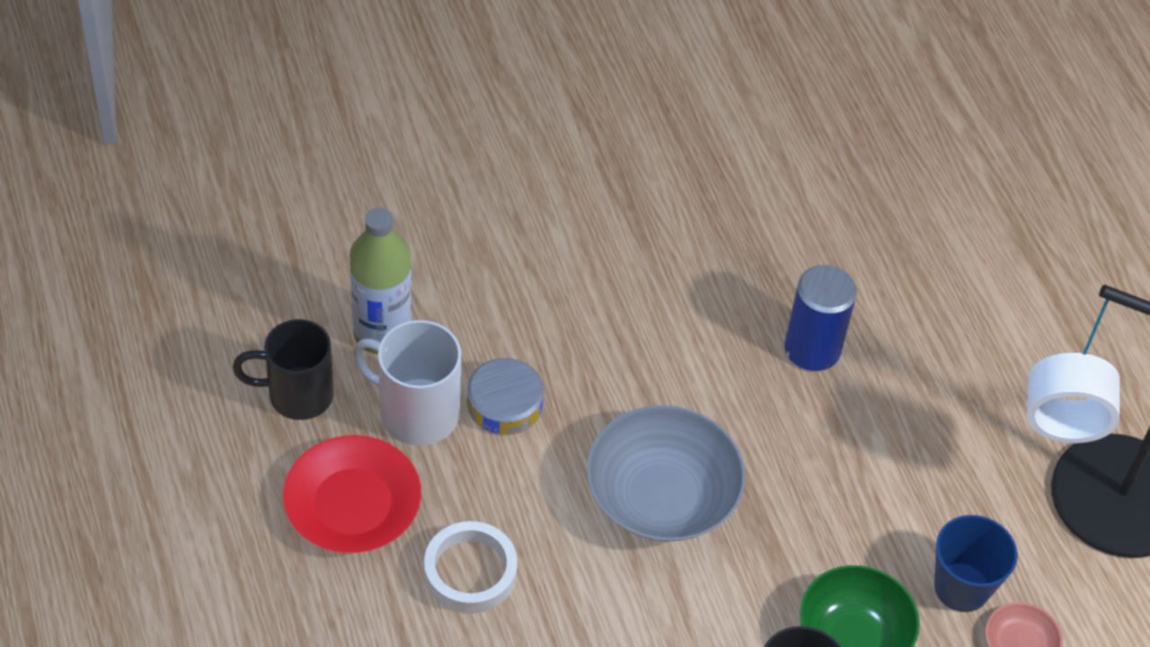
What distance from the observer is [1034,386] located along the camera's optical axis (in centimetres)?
224.9

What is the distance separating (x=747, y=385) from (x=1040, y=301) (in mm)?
376

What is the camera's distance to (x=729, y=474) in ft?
7.86

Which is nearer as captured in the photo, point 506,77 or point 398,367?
point 398,367

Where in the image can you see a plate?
[352,493]

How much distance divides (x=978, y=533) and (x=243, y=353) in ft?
2.66

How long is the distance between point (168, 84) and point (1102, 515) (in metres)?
1.23

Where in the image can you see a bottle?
(379, 279)

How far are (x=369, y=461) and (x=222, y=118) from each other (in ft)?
1.75

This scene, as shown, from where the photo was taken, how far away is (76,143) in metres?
2.65

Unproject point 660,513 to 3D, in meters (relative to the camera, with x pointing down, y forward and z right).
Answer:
(0.206, 2.387, 0.093)

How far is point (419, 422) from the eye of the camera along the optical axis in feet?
7.84

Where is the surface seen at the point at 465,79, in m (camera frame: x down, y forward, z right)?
(-0.303, 2.743, -0.136)

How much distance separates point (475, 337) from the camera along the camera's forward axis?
2514 millimetres

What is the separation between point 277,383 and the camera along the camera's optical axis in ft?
7.84

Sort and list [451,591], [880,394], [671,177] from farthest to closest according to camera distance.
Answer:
[671,177] → [880,394] → [451,591]

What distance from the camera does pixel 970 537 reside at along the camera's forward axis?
234.0 centimetres

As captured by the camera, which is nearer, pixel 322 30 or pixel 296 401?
pixel 296 401

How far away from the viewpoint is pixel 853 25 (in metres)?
2.83
